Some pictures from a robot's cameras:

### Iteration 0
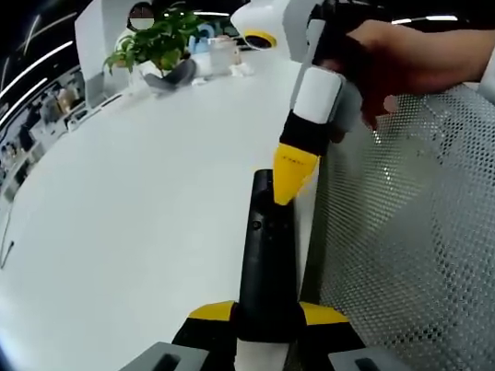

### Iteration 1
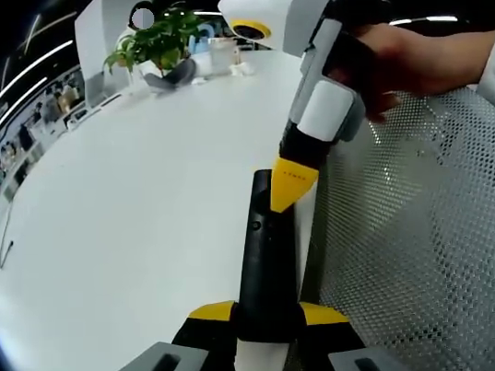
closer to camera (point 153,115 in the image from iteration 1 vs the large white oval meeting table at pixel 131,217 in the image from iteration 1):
The large white oval meeting table at pixel 131,217 in the image from iteration 1
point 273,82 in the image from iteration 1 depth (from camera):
469 mm
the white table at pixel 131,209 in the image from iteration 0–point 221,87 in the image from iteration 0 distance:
398 mm
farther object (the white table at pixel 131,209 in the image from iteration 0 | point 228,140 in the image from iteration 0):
Point 228,140 in the image from iteration 0
